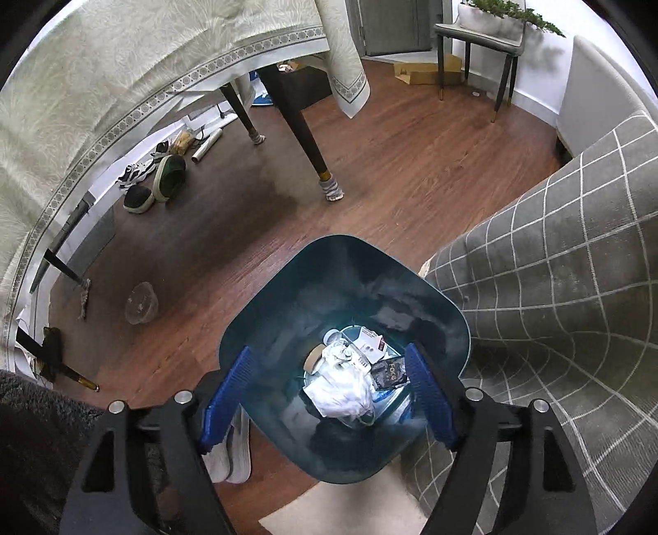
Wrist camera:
Give me the depth of the surface at 196,211. I need it in centimetres. Format: JSON
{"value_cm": 80.8}
distance the surface at 174,389 and the surface at 414,153
I need it in centimetres. Format: JSON
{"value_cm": 103.5}
Point to a dark teal bin, then give the depth in centimetres. Format: JSON
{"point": [263, 325], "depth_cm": 32.0}
Where in the image can you see a wood floor? Format: JSON
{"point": [411, 165]}
